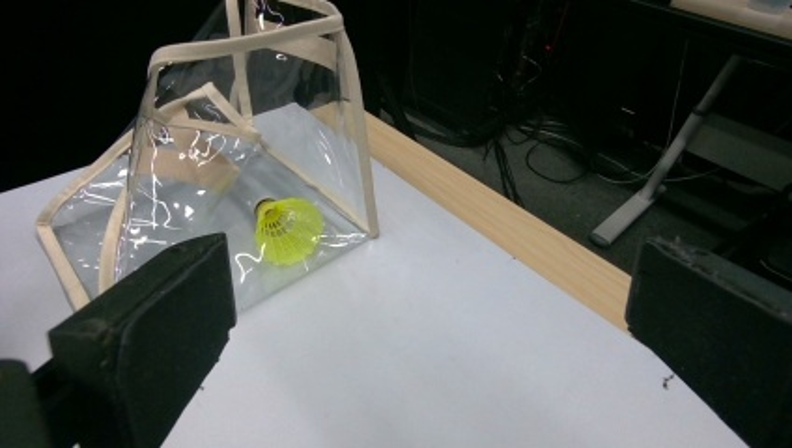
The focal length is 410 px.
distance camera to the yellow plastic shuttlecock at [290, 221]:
0.392 metres
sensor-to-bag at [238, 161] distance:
0.380 metres
